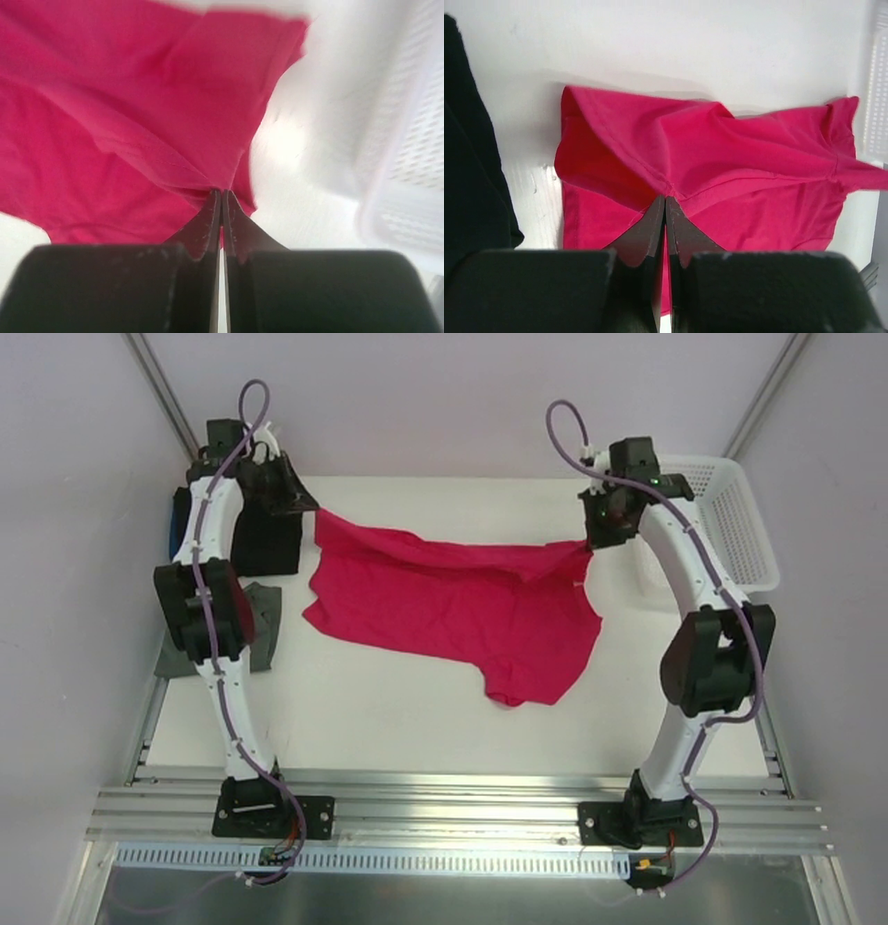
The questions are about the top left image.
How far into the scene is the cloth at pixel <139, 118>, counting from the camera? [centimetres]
26.5 centimetres
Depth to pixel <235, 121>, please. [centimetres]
27.6 centimetres
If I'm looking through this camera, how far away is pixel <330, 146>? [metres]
0.301 metres
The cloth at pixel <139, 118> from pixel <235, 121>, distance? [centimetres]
9.4 centimetres
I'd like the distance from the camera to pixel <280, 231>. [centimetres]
33.3 centimetres
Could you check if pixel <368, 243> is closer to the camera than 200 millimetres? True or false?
false
